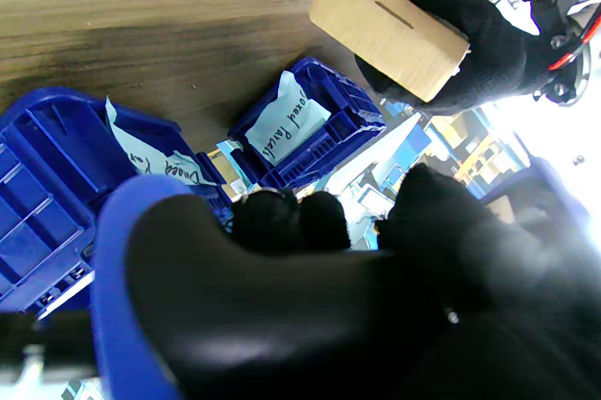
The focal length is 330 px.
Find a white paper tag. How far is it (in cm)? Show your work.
Location: (292, 117)
Opposite edges: (252, 146), (306, 95)
Size in the image = √((306 - 252)² + (146 - 95)²) = 74 px
Actual size ≈ 12.5 cm
Depth = focal length × actual size / size in the image = 330 × 12.5 / 74 = 55.7 cm
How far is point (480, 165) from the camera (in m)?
1.089
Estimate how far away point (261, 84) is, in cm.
50.6
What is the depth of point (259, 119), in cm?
53.2
